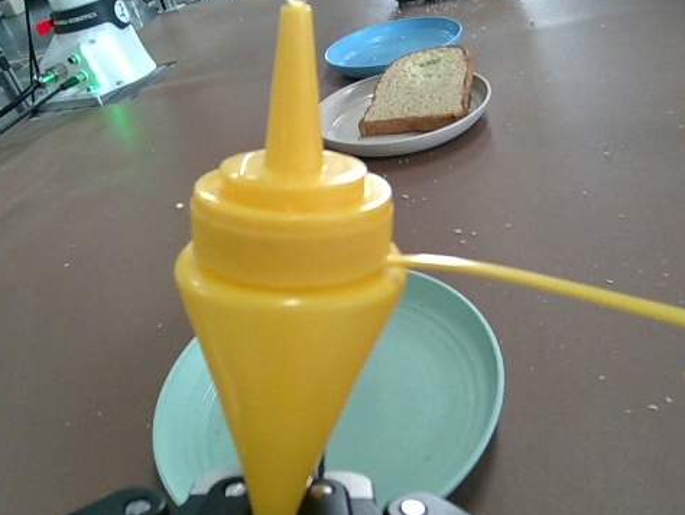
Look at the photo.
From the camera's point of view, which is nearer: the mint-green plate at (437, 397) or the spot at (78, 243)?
The mint-green plate at (437, 397).
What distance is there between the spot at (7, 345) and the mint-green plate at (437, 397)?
0.352 m.
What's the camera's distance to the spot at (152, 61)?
1.028 m.
